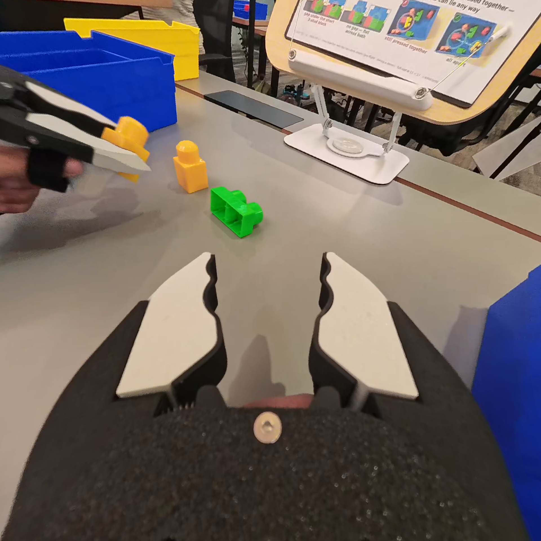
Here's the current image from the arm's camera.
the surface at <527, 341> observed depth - 15.8 centimeters.
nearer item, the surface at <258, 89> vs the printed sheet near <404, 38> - The printed sheet near <404, 38>.
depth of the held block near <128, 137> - 23.1 centimeters.
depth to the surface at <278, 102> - 61.4 centimeters.
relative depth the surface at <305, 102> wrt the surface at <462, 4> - 272.1 centimeters.
